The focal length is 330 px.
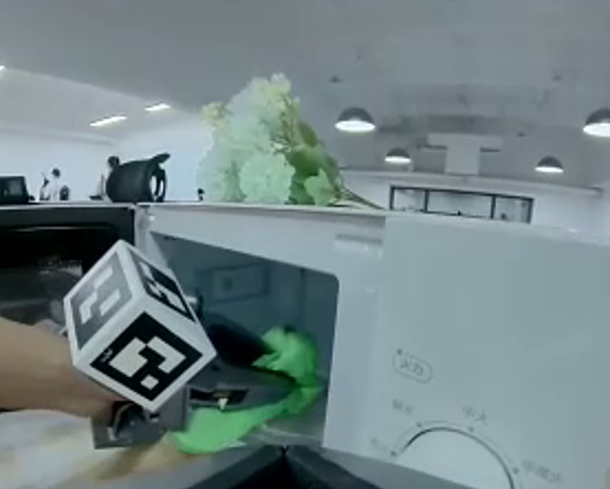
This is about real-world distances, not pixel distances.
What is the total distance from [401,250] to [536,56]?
5292mm

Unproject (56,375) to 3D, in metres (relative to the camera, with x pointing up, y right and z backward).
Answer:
(-0.087, -0.172, -0.183)

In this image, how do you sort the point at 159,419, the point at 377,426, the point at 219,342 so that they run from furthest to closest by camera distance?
the point at 219,342 > the point at 159,419 > the point at 377,426

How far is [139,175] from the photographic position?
93.5 cm

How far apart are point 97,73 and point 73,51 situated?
1.165ft

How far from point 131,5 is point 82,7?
50.1 centimetres

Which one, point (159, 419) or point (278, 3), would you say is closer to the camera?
point (159, 419)

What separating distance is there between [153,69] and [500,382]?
4305 mm

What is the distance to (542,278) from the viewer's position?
9.2 cm

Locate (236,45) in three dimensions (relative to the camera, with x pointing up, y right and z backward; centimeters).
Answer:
(265.9, -86.6, -409.0)

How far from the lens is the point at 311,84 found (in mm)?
5507

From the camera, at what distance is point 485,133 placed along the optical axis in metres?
6.228

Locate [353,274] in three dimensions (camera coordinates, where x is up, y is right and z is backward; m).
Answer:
(-0.014, 0.024, -0.161)

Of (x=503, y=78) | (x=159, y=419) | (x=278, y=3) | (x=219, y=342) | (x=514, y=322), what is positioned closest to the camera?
(x=514, y=322)

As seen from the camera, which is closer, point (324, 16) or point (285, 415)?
point (285, 415)

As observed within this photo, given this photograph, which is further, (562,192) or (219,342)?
(562,192)

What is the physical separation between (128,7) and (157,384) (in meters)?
3.945

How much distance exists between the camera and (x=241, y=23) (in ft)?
12.802

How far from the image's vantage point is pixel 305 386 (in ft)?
1.006

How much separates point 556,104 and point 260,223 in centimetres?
637.2

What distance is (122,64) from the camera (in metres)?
3.103

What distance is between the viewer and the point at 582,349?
0.089 metres

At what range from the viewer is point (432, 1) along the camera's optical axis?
10.940 feet
